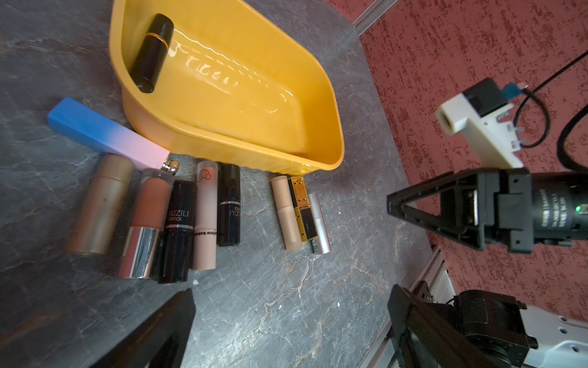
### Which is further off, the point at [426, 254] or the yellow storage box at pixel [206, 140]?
point at [426, 254]

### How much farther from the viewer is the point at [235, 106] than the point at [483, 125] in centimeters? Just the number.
5.9

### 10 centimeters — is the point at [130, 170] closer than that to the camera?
No.

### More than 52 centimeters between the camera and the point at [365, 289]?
No.

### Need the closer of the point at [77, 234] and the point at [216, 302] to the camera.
point at [77, 234]

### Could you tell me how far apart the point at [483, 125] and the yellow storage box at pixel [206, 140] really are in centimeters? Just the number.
25.2

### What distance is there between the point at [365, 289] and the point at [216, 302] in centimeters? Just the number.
24.8

